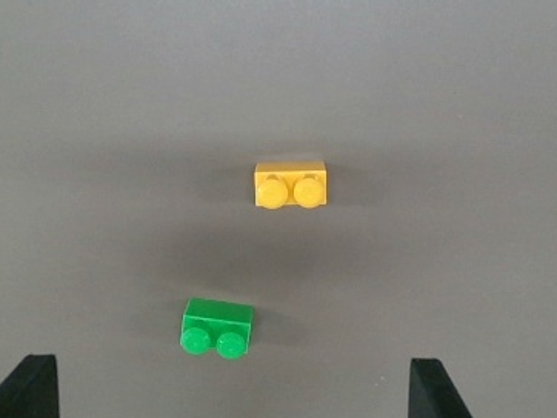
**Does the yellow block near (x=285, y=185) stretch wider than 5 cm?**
No

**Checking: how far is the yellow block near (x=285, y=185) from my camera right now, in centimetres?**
51.2 cm

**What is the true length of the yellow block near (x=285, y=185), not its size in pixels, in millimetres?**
61 mm

